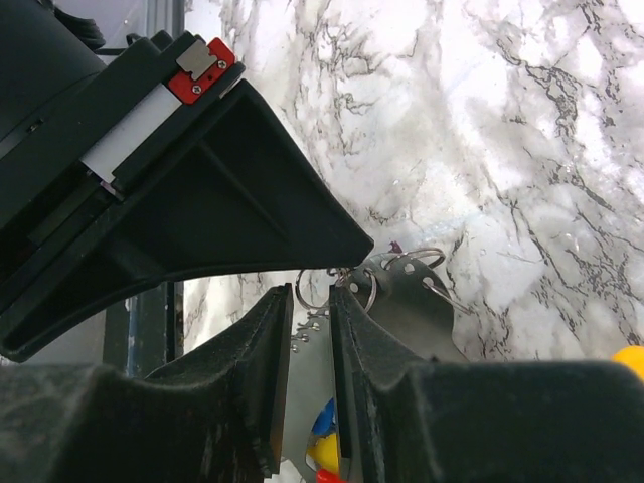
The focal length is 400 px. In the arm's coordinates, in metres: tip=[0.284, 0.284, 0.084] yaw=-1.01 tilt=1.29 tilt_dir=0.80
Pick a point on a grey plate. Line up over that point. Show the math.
Grey plate: pixel (413, 302)
Spot straight below the gripper: (402, 317)
Gap right in the picture ≈ 0.021 m
Gap up in the picture ≈ 0.001 m
Picture right, in the arm's axes = (cos(yaw), sin(yaw)) = (cos(-1.01), sin(-1.01)) = (0.532, -0.847)
Picture up, in the arm's axes = (-sin(yaw), cos(yaw)) = (0.847, 0.532)
Move = gap right · picture right + gap up · picture up = 0.021 · (0.532, -0.847) + 0.001 · (0.847, 0.532) = (0.012, -0.017) m
New position = tip + move = (0.284, 0.284) + (0.012, -0.017) = (0.296, 0.267) m
Length of the move = √(0.012² + (-0.017)²) = 0.021 m
Lined up to begin with (within 0.02 m)? 0.021 ≥ 0.02, so no
